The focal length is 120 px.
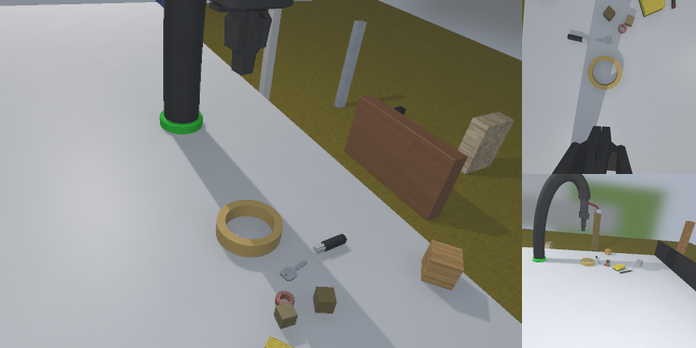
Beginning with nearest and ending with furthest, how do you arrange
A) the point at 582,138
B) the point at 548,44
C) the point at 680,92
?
the point at 548,44, the point at 680,92, the point at 582,138

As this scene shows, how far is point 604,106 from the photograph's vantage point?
0.397 m

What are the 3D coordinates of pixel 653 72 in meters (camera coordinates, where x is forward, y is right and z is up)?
(0.372, 0.142, 0.045)

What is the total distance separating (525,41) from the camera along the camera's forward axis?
0.347 m

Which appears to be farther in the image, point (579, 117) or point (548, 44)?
point (579, 117)

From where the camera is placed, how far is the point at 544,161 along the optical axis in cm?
44.6

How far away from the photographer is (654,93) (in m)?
0.387

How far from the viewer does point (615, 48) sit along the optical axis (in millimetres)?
354

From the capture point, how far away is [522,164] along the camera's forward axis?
44.8 centimetres

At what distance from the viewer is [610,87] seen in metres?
0.357

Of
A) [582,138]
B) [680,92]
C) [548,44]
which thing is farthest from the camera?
[582,138]

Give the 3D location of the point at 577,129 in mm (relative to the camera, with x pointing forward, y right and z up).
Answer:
(415, -114, -152)

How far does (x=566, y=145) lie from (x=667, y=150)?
37.8 centimetres

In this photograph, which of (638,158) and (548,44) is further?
(638,158)

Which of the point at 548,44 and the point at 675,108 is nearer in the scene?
the point at 548,44

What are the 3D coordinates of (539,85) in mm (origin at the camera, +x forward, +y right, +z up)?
(378, -225, 4)

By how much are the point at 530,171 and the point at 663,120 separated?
54.8cm

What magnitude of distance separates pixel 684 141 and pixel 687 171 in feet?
0.456

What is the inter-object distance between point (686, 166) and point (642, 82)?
38.8cm

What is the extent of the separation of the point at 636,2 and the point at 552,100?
391mm

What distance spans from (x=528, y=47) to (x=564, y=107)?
0.712 ft

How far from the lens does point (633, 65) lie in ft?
1.201

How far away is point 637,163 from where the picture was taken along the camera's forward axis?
0.451m
